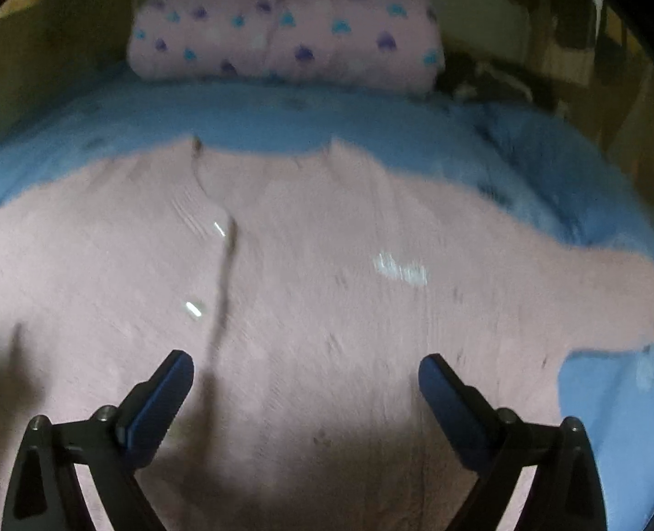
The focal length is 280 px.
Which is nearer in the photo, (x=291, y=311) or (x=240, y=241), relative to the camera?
(x=291, y=311)

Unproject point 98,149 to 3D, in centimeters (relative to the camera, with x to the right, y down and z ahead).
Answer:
(-33.1, -17.8, 28.8)

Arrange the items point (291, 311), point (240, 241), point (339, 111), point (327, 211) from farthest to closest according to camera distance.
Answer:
1. point (339, 111)
2. point (327, 211)
3. point (240, 241)
4. point (291, 311)

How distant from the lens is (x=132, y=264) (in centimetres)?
15.7

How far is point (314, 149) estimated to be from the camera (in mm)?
304

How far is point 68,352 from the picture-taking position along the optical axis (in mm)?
106

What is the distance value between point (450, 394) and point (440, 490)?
59 mm

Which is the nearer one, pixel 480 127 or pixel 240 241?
pixel 240 241

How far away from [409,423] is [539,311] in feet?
0.44

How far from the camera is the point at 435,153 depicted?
1.155 feet

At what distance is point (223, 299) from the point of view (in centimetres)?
14.7

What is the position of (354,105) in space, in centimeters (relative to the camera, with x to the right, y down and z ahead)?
(5.8, -30.8, 48.0)

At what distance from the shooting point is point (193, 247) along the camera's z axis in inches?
6.85

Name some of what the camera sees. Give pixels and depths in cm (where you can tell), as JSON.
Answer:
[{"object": "patterned pillow", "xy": [284, 31]}, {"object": "pink garment", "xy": [316, 283], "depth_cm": 16.4}]

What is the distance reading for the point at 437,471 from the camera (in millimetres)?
97

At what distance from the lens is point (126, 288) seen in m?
0.14

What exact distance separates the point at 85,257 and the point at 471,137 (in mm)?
612

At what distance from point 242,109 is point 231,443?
469 mm
